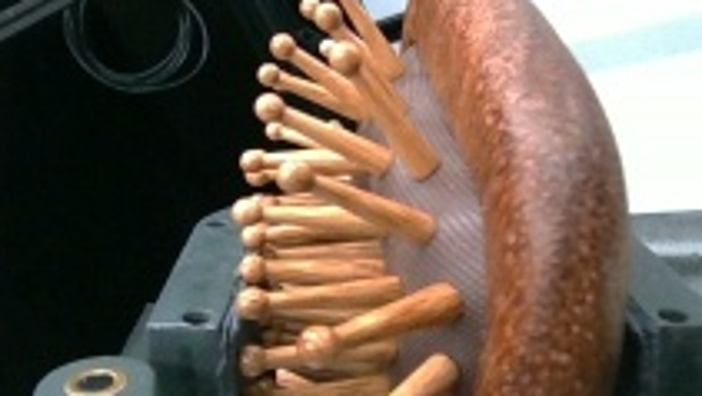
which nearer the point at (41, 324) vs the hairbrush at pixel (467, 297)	hairbrush at pixel (467, 297)
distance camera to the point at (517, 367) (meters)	0.066
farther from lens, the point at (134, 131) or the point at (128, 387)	point at (134, 131)
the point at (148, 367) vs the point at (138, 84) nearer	point at (148, 367)
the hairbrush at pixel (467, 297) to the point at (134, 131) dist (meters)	1.347
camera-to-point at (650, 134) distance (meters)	1.403
